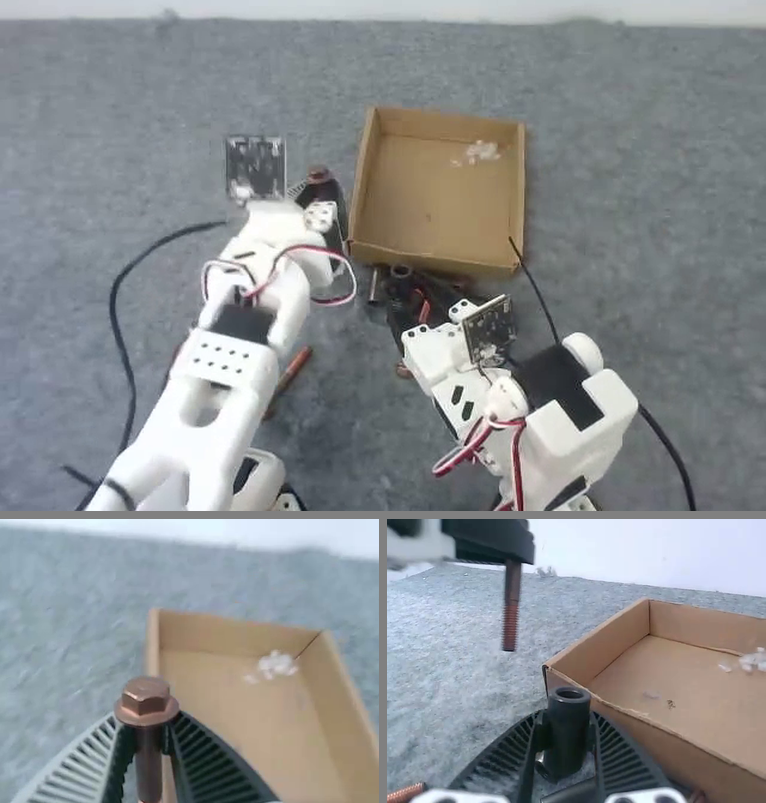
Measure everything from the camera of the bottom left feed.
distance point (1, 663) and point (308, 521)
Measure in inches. 17.7
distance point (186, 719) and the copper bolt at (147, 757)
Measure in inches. 0.8
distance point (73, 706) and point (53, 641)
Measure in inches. 3.1
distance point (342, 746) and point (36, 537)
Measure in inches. 15.5
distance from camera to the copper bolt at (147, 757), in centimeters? 11.8
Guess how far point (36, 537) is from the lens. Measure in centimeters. 40.1
